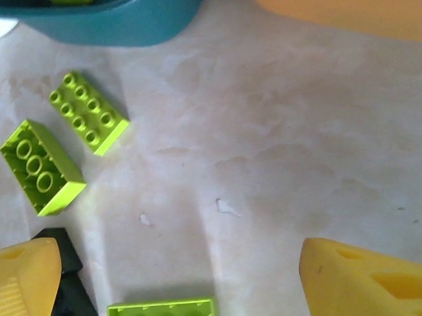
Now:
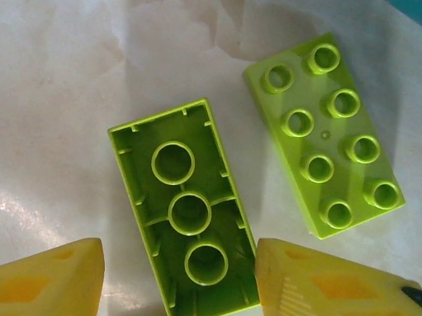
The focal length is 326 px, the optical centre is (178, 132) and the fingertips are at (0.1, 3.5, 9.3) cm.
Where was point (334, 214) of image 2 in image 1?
[93, 139]
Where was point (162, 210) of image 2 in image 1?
[24, 170]
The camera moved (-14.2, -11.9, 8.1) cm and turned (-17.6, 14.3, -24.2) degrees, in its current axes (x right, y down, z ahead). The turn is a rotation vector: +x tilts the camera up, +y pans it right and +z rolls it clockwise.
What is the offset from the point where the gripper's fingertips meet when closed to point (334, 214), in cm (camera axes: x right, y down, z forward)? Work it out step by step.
Match in image 1: (93, 139)
Lens distortion: small
Corrected for the turn = (93, 139) rotated by (17.6, -14.3, 24.2) degrees = (20, -28)
Parallax in x = 20 - 334 = -314 px
Pixels from centre = 20 - 178 = -158 px
Depth = (focal length * move right - pixels from centre * move ahead) / parallax = (326 * (-14.2) - (-158) * 8.1) / (-314) = (-4629.2 - (-1279.8)) / (-314) = -3349.4 / (-314) = 10.7 cm
Right of the camera = (x - centre x) * depth / focal length = (334 - 178) * 10.7 / 326 = 5.1 cm
Down from the camera = (y - centre y) * depth / focal length = (214 - 132) * 10.7 / 326 = 2.7 cm
Offset = (right, down, depth) - fingertips = (5.1, 2.7, 10.7) - (0.1, 3.5, 9.3) = (5.0, -0.8, 1.4) cm
Between the fingers? no
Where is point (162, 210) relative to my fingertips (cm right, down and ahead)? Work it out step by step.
Match in image 1: (24, 170)
Lens distortion: small
Corrected for the turn = (24, 170) rotated by (17.6, -14.3, 24.2) degrees = (-80, -33)
Parallax in y = -33 - 210 = -243 px
Pixels from centre = -33 - 132 = -165 px
Depth = (focal length * move down - pixels from centre * move ahead) / parallax = (326 * (-11.9) - (-165) * 8.1) / (-243) = (-3879.4 - (-1336.5)) / (-243) = -2542.9 / (-243) = 10.5 cm
Right of the camera = (x - centre x) * depth / focal length = (162 - 178) * 10.5 / 326 = -0.5 cm
Down from the camera = (y - centre y) * depth / focal length = (210 - 132) * 10.5 / 326 = 2.5 cm
Offset = (right, down, depth) - fingertips = (-0.5, 2.5, 10.5) - (0.1, 3.5, 9.3) = (-0.6, -1.0, 1.2) cm
Between the fingers? maybe
